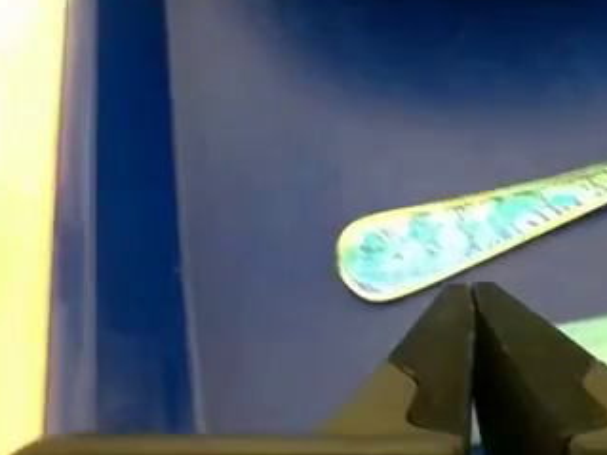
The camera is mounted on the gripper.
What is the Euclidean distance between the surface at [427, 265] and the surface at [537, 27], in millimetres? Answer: ~75 millimetres
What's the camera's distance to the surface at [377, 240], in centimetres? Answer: ~13.9 centimetres
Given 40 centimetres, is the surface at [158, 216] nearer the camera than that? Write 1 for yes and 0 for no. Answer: 1
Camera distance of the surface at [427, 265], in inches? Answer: ~5.2 inches
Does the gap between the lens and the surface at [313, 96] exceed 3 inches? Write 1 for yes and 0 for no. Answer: 1
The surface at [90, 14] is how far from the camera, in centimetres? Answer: ~17.9 centimetres
